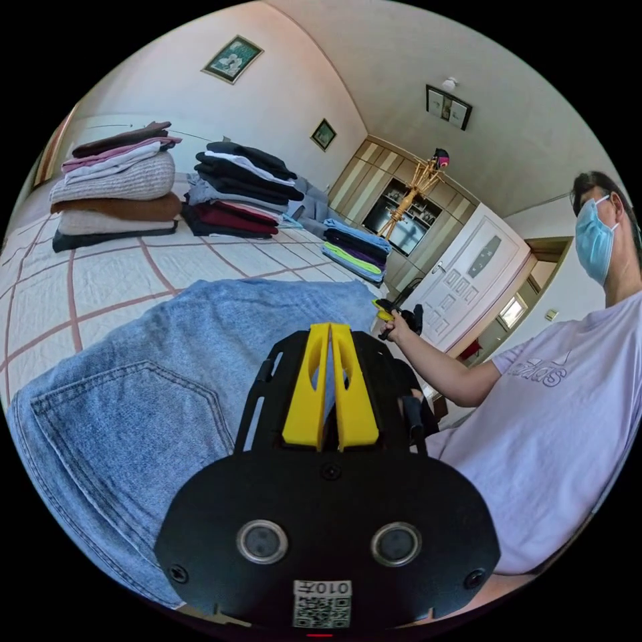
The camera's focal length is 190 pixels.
Input: Camera-to-spot at (415,297) range?
A: 1.76m
B: 2.63m
Output: B: 2.63m
Input: Can you tell how far the spot at (244,168) is from the camera?
A: 0.44m
B: 0.25m
Output: A: 0.44m
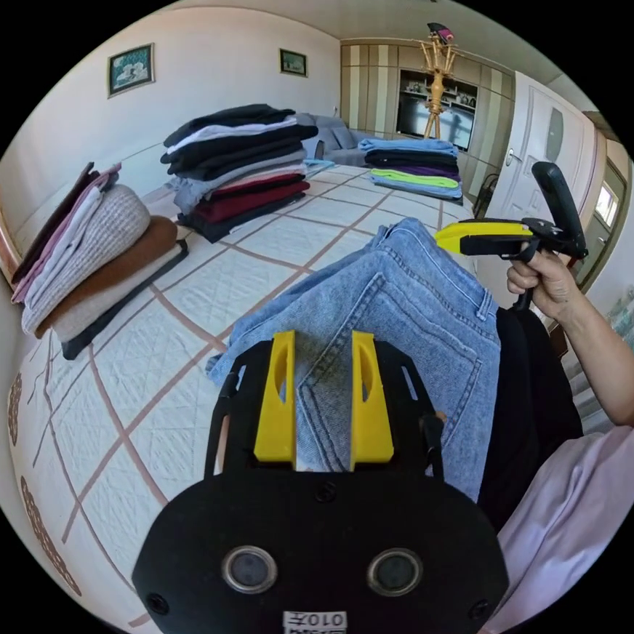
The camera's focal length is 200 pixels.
Input: Camera-to-spot at (371,180) range?
A: 1.24m
B: 0.85m
Output: B: 0.85m
Input: Can you tell how far the spot at (243,263) is from the camera?
A: 4.31m
B: 1.97m
C: 0.90m
D: 0.41m
Output: D: 0.41m
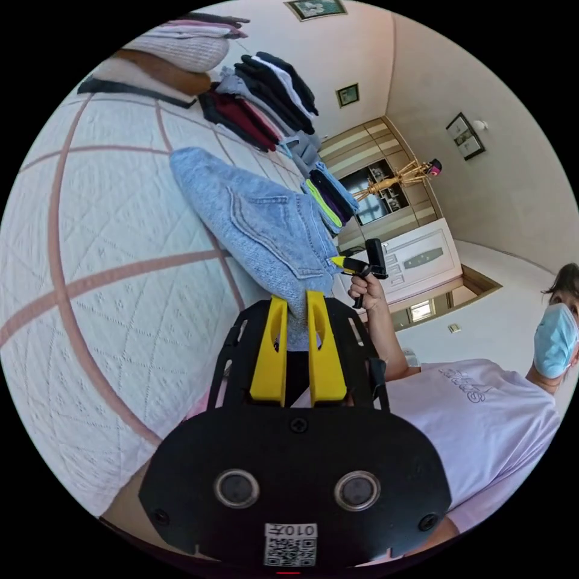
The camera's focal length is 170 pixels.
Input: Camera-to-spot at (322,357) range?
A: 0.08m
B: 0.05m
C: 0.12m
D: 0.03m
Output: A: 0.08m
Input: Can you tell how far the spot at (430,339) is from the camera?
A: 0.79m
B: 3.56m
C: 2.15m
D: 1.30m
Output: D: 1.30m
